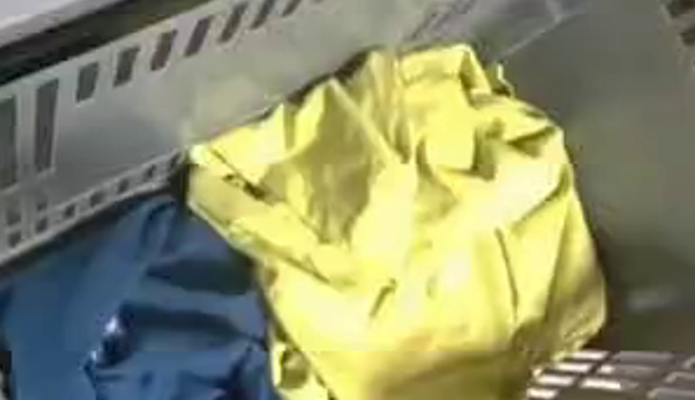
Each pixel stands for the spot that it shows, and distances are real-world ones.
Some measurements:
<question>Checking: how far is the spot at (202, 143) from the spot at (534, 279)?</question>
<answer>I get 0.203 metres.</answer>
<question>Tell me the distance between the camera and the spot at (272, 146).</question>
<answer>0.440 metres or so.</answer>
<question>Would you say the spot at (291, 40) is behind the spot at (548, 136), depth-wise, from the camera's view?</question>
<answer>No.</answer>
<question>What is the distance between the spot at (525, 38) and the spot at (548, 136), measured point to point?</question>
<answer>Roughly 0.073 metres.</answer>
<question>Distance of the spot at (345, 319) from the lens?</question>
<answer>It's about 0.406 metres away.</answer>
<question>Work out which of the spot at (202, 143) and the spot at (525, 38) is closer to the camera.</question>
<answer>Closer: the spot at (202, 143)</answer>
